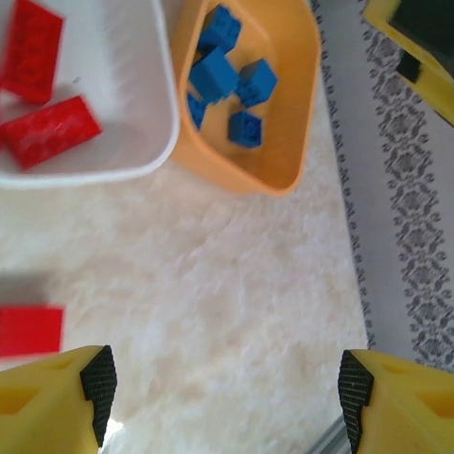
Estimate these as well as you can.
> Would you say the blue brick at (213, 76) is wider than 0.09 meters?
no
> Which of the blue brick at (213, 76) and the orange container at (280, 33) is at the front, depth-wise?
blue brick
> Judging by the image, how wide do you think the blue lego at (244, 125) is? (Unit: meters) Number only.
0.037
> How far off is the blue lego at (244, 125) from the blue brick at (213, 76)? (Unit: meters) Number only.
0.066
